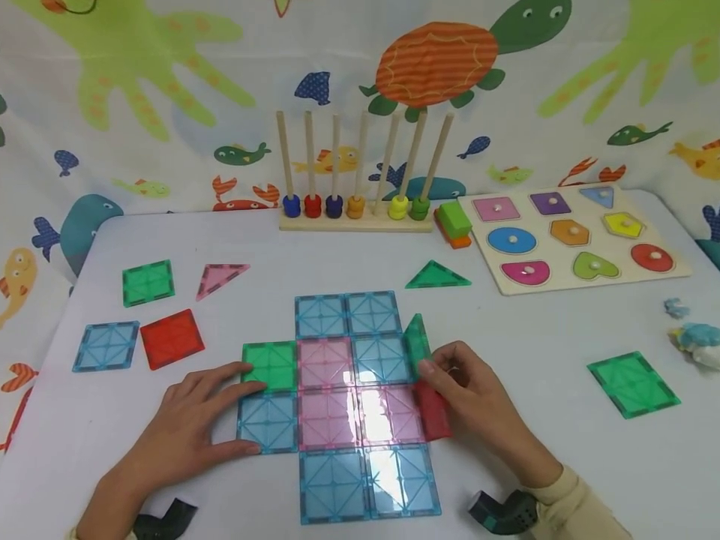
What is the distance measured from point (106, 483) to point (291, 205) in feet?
1.520

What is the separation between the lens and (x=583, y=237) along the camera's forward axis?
0.614 meters

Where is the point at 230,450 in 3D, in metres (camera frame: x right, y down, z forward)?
(-0.144, 0.224, 0.379)

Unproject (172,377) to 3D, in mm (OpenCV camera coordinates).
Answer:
(-249, 159, 444)

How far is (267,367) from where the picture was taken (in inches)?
18.22

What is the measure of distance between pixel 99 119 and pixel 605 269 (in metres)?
0.766

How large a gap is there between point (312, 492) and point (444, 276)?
36.6 cm

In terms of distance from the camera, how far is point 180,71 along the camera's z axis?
393mm

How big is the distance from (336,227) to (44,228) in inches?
17.60

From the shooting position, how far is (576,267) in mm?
579

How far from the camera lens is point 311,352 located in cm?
47.8

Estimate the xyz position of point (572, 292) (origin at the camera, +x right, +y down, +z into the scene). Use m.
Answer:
(0.314, 0.037, 0.558)

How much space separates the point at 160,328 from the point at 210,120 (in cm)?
33.3

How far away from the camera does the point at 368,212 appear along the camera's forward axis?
24.25 inches

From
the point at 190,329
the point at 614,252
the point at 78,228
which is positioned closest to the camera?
the point at 190,329

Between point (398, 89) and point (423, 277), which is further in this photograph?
point (423, 277)

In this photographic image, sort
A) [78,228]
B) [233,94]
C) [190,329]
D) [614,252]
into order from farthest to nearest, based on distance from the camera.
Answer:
[614,252] > [78,228] > [190,329] > [233,94]

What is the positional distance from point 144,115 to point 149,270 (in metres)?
0.254

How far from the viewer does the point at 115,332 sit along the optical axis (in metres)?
0.473

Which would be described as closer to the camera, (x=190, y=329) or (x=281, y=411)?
(x=281, y=411)

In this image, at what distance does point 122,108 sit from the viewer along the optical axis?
0.424 metres

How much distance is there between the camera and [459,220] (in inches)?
22.88

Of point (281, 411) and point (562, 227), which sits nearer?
point (281, 411)
